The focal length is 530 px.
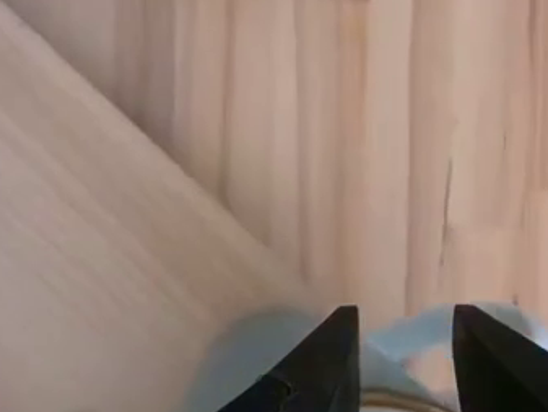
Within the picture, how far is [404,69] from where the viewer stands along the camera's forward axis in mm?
265

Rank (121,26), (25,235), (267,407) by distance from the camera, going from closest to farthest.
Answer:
1. (267,407)
2. (25,235)
3. (121,26)

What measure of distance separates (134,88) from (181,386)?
13.3 cm

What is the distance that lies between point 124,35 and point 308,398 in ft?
0.736

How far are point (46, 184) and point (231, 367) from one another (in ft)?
0.327

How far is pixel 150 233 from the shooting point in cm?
21.6

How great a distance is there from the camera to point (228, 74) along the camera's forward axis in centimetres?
25.8

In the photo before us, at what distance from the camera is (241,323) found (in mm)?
219

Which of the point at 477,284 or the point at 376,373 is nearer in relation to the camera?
the point at 376,373

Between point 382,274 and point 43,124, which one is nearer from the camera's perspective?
point 43,124

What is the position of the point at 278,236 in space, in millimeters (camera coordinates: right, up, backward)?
(3, -15, -262)

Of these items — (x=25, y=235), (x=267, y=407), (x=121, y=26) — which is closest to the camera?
(x=267, y=407)

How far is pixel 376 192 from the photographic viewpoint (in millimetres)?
266

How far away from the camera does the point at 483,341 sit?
8.1 cm

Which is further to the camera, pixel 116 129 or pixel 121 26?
pixel 121 26

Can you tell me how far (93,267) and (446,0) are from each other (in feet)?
0.690

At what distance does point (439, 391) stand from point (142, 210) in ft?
0.593

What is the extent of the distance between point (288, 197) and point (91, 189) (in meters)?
0.090

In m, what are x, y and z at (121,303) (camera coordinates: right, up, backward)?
(-0.058, -0.038, -0.214)

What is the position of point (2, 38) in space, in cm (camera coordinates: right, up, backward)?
(-9.6, 6.0, -21.1)

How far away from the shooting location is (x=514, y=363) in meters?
0.071

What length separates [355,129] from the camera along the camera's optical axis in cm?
26.4

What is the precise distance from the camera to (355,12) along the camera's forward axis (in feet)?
0.859
